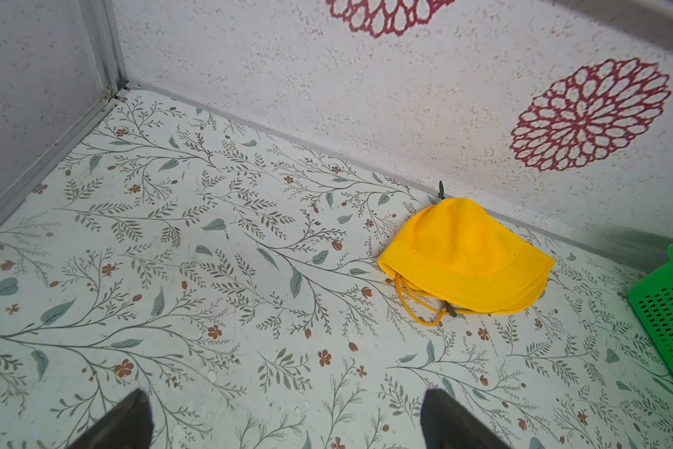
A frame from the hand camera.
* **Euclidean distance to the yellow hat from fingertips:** 40.4 cm
